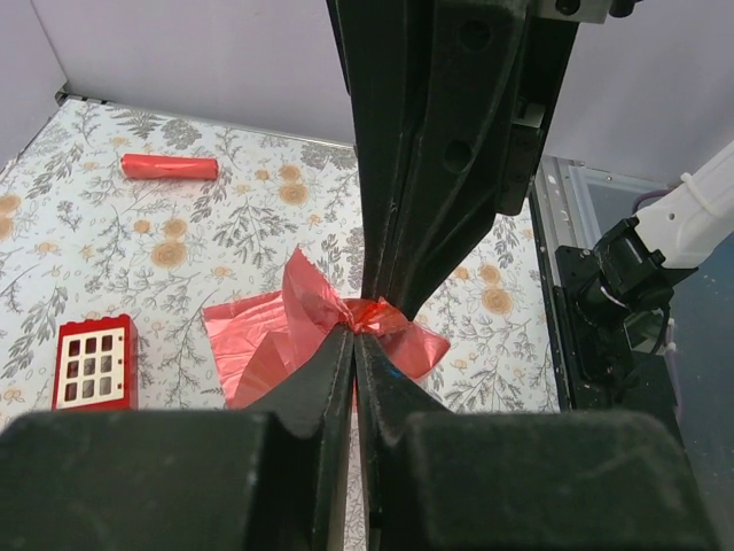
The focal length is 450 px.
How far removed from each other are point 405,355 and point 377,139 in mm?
86

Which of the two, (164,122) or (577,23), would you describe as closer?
(577,23)

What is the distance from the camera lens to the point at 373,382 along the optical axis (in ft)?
0.305

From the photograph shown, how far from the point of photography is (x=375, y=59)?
0.418 feet

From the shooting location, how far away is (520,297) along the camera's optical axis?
574 millimetres

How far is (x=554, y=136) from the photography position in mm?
714

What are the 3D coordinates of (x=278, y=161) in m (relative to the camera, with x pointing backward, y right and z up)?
(-0.649, -0.115, 0.171)

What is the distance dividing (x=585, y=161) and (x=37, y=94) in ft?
2.774

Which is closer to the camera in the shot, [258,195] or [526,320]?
[526,320]

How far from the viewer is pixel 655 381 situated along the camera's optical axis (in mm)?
533

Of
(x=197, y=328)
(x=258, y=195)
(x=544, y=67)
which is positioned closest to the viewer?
(x=544, y=67)

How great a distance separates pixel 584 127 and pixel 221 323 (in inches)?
24.11

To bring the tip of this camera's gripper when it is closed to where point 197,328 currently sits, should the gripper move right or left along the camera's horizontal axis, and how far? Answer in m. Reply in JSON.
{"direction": "left", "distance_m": 0.172}

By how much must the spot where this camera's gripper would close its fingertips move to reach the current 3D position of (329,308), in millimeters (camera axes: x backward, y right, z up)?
(-2, -8, 8)

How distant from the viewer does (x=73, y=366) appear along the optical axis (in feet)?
1.351

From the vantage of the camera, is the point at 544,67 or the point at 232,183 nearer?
the point at 544,67

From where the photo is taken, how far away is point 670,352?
561mm

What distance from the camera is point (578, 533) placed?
29 millimetres

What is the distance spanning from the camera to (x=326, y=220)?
59.9 cm

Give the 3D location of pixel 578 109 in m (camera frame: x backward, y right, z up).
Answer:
(-0.672, 0.333, 0.256)

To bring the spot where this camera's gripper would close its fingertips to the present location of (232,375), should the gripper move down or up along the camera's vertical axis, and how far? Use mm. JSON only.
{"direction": "down", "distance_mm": 81}

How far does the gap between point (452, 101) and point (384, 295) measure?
0.067m

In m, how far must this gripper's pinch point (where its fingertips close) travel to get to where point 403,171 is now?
0.055

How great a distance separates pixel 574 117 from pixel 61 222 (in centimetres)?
72.7

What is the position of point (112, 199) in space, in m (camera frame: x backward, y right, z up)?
(-0.568, -0.312, 0.102)

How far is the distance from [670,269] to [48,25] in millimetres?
840

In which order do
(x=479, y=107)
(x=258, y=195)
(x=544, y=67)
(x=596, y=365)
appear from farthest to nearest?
(x=258, y=195) > (x=596, y=365) > (x=544, y=67) > (x=479, y=107)
